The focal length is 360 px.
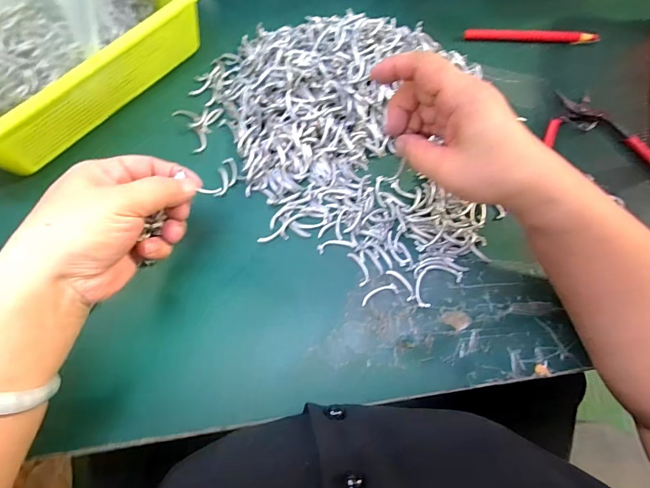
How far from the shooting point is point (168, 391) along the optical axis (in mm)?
263

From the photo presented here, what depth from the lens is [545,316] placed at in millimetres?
278

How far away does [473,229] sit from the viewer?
0.300m

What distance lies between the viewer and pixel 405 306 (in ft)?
0.924

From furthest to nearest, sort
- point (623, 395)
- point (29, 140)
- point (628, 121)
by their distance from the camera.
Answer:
point (628, 121) → point (29, 140) → point (623, 395)

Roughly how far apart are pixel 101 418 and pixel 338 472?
0.179 metres

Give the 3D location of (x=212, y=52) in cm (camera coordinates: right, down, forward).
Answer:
(-12.1, -20.5, 38.7)

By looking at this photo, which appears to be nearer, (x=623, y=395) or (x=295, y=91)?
(x=623, y=395)

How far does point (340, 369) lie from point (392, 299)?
0.067m

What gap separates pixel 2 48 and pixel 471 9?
19.17 inches

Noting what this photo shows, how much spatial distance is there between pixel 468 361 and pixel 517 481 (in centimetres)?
10.3

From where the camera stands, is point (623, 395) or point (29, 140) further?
point (29, 140)

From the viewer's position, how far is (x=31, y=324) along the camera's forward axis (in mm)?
184

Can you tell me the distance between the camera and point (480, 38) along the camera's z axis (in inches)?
15.08

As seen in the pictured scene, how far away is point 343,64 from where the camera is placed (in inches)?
12.60

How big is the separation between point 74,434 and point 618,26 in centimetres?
62.5

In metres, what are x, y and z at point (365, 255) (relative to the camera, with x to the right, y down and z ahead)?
(0.033, 0.009, 0.294)

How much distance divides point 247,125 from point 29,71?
8.29 inches

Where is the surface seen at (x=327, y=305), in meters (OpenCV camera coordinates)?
(0.002, 0.048, 0.281)

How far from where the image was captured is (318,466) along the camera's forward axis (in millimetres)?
176

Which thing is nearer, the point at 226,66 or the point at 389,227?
the point at 389,227

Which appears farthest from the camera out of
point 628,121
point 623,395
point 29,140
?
point 628,121

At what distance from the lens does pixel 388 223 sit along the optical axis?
12.01 inches
